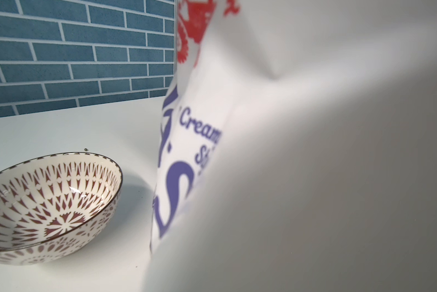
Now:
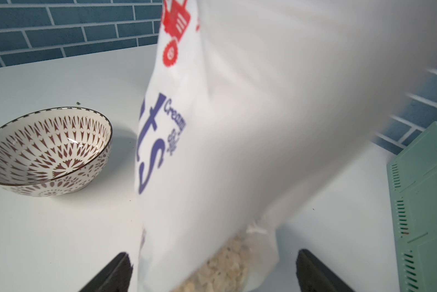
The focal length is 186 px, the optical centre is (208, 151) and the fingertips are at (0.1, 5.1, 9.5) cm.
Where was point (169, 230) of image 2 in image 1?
out of view
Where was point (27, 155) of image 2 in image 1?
[18, 208]
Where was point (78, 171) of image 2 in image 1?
[78, 230]
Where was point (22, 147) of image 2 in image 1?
[15, 198]
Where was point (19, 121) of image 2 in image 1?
[17, 168]
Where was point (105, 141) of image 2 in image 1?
[112, 190]
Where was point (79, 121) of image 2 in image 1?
[85, 167]
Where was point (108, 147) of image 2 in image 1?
[116, 198]
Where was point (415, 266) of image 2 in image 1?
out of view
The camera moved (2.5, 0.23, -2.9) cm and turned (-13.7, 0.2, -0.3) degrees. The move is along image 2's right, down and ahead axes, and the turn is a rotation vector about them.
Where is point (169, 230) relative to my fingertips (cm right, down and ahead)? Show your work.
Match in image 1: out of view, so can't triangulate
Estimated depth: about 8.5 cm
Right of the camera: about -1.8 cm
Down from the camera: about 3.3 cm
From the fingertips = (right, down, depth) - fingertips = (-1.8, 3.3, 8.5) - (0.1, 5.1, 9.5) = (-1.9, -1.8, -1.0) cm
Between the fingers? no
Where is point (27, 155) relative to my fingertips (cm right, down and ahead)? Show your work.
Match in image 1: (18, 208)
Lens distortion: small
Without the rotation = (18, 208) rotated by (13.7, -0.2, 0.3) degrees = (24, 161)
Disparity in y = 161 - 155 = 6 px, too small to triangulate
Estimated depth: about 21.9 cm
Right of the camera = (x - centre x) * depth / focal length = (27 - 208) * 21.9 / 186 = -21.3 cm
Down from the camera = (y - centre y) * depth / focal length = (155 - 151) * 21.9 / 186 = 0.5 cm
From the fingertips = (right, down, depth) - fingertips = (-21.3, 0.5, 21.9) - (0.1, 5.1, 9.5) = (-21.4, -4.6, 12.4) cm
Between the fingers? no
